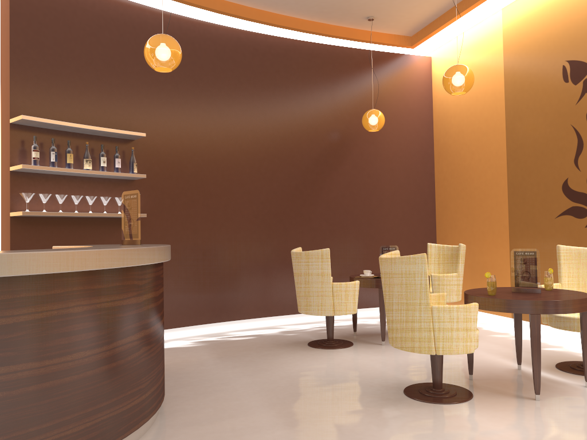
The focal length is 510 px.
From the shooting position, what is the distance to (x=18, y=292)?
7.28 feet

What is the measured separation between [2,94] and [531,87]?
18.3 feet

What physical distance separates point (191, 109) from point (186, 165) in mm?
680

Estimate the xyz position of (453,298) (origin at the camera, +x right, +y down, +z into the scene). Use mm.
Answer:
(1832, 901, 5812)

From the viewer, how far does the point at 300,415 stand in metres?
3.25

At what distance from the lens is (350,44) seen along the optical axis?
7.31m

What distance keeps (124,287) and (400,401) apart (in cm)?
200

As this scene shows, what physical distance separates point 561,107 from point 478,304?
313 cm

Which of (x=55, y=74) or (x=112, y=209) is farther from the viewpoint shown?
(x=112, y=209)

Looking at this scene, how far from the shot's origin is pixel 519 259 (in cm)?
391

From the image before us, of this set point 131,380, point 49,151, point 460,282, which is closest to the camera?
point 131,380

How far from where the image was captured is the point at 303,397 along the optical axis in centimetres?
359

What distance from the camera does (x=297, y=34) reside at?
22.6 ft

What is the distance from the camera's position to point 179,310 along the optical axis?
5.92 metres

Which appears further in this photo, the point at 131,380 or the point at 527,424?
the point at 527,424

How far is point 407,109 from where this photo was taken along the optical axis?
750 cm

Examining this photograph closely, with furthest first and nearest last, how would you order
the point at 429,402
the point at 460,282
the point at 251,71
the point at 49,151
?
the point at 251,71 → the point at 460,282 → the point at 49,151 → the point at 429,402

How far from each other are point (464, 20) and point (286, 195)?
10.5 ft

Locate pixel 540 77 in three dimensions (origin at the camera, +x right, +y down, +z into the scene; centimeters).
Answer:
(275, -159, 565)

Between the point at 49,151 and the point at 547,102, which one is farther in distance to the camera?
the point at 547,102

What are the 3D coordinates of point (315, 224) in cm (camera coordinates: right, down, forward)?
(30, 6, 691)

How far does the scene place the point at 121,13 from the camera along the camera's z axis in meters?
5.59

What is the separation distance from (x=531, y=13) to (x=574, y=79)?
1063 mm
